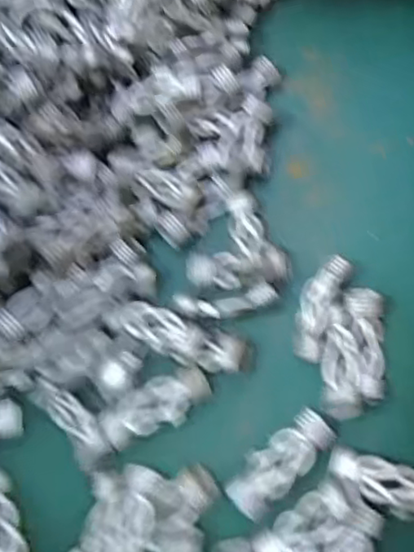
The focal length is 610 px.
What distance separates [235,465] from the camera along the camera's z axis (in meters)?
0.284

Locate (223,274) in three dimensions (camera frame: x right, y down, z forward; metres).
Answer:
(0.009, -0.002, 0.301)

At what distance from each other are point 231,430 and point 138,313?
6.5cm

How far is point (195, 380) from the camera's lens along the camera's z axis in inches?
11.51

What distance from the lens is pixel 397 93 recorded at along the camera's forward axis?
0.302 meters

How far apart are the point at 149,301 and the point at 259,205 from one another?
0.067 m

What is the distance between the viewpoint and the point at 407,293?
28.3 centimetres

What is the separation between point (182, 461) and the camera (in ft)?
0.950

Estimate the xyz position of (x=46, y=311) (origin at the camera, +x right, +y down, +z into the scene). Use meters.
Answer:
(-0.071, 0.013, 0.308)

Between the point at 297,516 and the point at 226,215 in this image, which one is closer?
the point at 297,516

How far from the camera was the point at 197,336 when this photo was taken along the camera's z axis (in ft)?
0.949

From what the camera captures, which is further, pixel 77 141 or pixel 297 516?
pixel 77 141

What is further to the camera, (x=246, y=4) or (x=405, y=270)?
(x=246, y=4)

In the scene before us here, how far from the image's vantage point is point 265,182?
1.000ft

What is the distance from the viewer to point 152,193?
307mm

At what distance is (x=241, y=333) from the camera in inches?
11.65

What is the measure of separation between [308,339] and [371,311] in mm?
31

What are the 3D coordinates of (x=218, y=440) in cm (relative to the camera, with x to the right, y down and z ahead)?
(0.7, 6.6, 28.9)

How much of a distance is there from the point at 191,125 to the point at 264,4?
8.9cm

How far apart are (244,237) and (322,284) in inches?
1.80

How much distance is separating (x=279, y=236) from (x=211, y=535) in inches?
4.86
